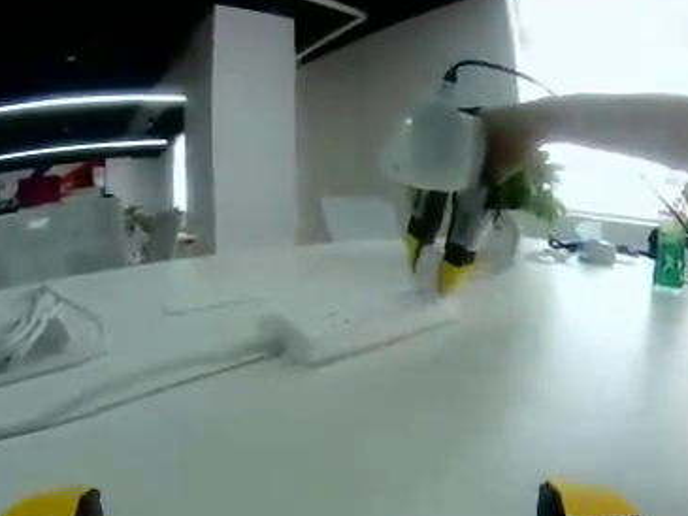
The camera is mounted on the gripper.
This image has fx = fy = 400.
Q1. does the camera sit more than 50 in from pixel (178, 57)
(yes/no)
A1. yes

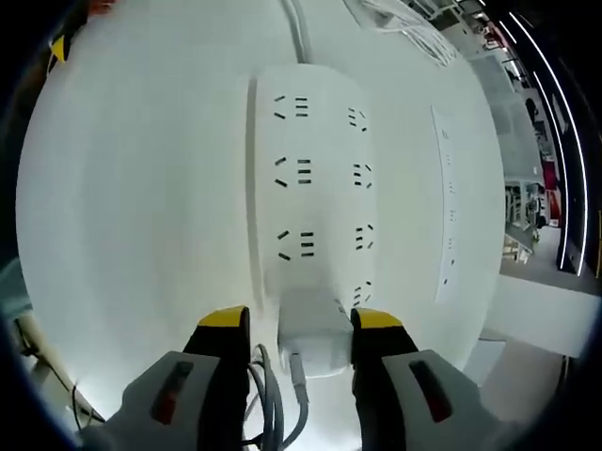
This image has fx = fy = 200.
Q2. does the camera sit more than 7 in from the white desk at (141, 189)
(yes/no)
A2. no

